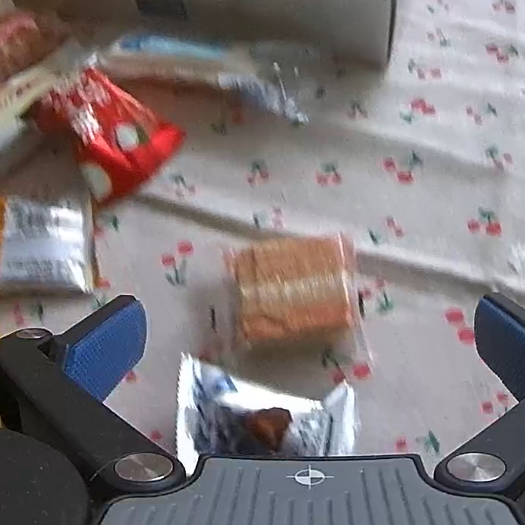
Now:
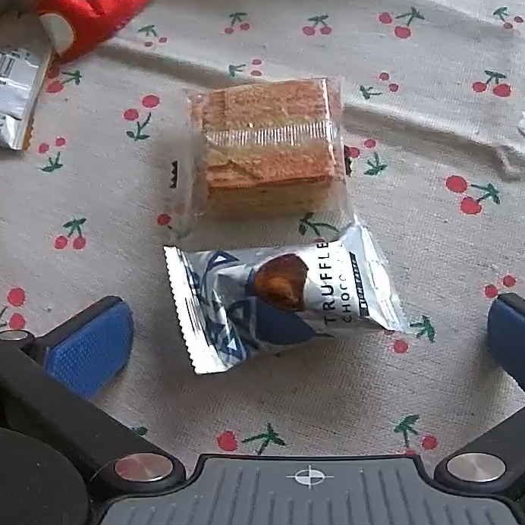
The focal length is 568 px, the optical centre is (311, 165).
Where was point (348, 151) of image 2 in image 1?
[361, 295]
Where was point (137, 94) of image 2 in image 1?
[172, 240]
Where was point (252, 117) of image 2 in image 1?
[279, 272]
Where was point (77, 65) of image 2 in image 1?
[114, 210]
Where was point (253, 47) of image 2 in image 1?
[273, 197]
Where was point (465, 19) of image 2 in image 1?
[460, 161]
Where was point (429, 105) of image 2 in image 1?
[430, 246]
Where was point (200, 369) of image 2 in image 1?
hidden
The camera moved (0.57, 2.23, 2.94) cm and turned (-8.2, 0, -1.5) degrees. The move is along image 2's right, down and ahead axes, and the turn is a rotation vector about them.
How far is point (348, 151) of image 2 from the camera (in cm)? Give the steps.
In image 1: (361, 295)
Lens distortion: small
With the camera's turn undone = (361, 295) rotated by (8.2, 0, 1.5) degrees = (358, 213)
Parallax in y = 213 - 151 = 62 px
Pixels from centre = 213 - 165 = 48 px
Depth = (focal length * move down - pixels from centre * move ahead) / parallax = (568 * 2.23 - 48 * 2.94) / 62 = (1266.64 - 141.12) / 62 = 1125.52 / 62 = 18.2 cm
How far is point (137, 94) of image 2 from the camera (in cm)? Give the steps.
In image 1: (172, 240)
Lens distortion: too large to triangulate
Depth by eye ≈ 19.4 cm
